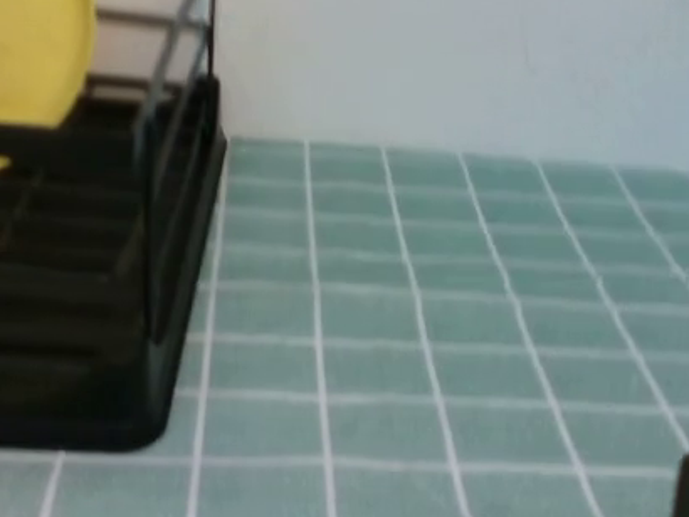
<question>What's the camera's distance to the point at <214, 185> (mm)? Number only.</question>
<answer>518</answer>
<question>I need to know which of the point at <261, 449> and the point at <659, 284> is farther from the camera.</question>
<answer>point at <659, 284></answer>
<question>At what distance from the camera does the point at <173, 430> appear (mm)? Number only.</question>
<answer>370</answer>
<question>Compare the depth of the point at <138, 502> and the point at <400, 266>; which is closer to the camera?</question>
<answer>point at <138, 502></answer>
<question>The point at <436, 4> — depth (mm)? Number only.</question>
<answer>543</answer>
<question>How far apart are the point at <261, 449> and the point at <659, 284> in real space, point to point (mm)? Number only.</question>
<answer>227</answer>
